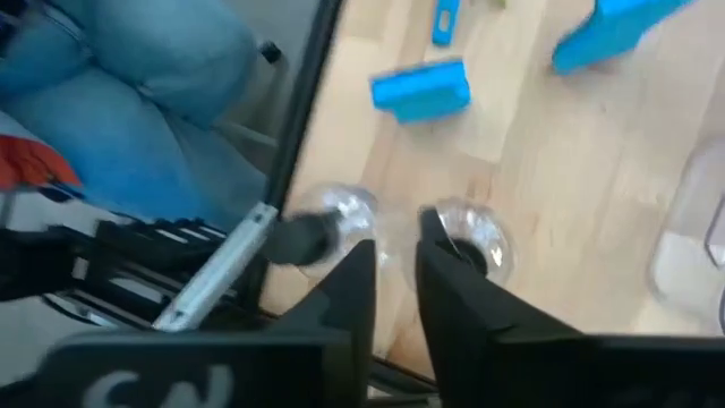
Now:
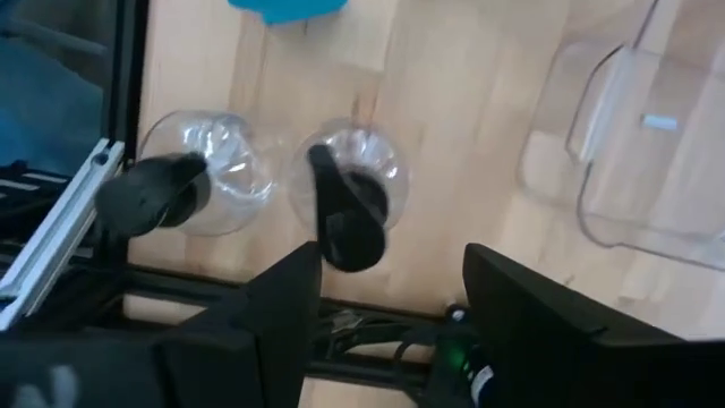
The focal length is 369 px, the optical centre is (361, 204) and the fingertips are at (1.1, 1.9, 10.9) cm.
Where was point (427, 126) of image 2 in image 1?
[542, 217]
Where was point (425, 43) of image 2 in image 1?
[542, 141]
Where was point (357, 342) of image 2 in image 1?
out of view
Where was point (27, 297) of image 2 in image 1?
[193, 315]
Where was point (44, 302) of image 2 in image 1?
[200, 323]
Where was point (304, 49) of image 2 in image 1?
[430, 143]
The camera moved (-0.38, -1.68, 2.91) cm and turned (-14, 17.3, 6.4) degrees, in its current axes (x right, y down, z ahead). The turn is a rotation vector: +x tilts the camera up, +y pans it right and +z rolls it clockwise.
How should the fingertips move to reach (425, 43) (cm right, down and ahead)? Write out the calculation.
Match in image 1: (542, 141)
Lens distortion: small, but the shift is too small to rely on once the turn is undone
Depth by eye ≈ 30.0 cm
Right of the camera = (x - centre x) × depth / focal length = (425 - 361) × 30.0 / 369 = 5.2 cm
Down from the camera = (y - centre y) × depth / focal length = (43 - 204) × 30.0 / 369 = -13.1 cm
From the fingertips = (right, down, depth) - fingertips = (5.2, -13.1, 30.0) - (1.1, 1.9, 10.9) = (4.1, -15.0, 19.1) cm
Between the fingers? no
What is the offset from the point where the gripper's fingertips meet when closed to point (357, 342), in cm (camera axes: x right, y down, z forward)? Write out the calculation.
Match in image 1: out of view, so can't triangulate
Depth by eye ≈ 30.6 cm
Right of the camera ≈ -0.3 cm
Down from the camera ≈ 11.6 cm
From the fingertips = (right, down, depth) - fingertips = (-0.3, 11.6, 30.6) - (1.1, 1.9, 10.9) = (-1.4, 9.7, 19.7) cm
Between the fingers? no
